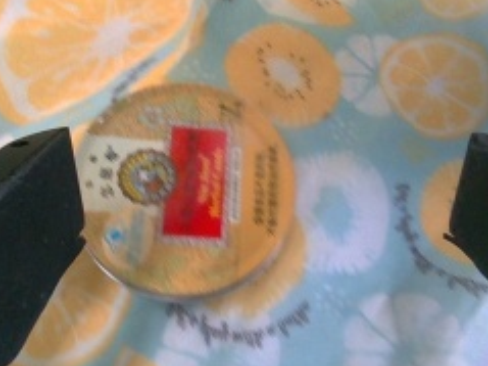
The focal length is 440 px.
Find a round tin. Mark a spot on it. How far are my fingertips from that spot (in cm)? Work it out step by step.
Where the fingertips would meet: at (256, 175), depth ≈ 10.8 cm
Round tin: at (182, 201), depth ≈ 13.5 cm
Forward = object depth - fingertip depth = 13.5 - 10.8 = 2.7 cm
Right of the fingertips ≈ -2.1 cm
Down from the fingertips ≈ 0.7 cm
Straight-line distance = sqrt(forward^2 + right^2 + down^2) = sqrt(2.7^2 + (-2.1)^2 + 0.7^2) = 3.5 cm
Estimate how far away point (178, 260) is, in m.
0.129
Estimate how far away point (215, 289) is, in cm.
12.8
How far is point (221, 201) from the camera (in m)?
0.137
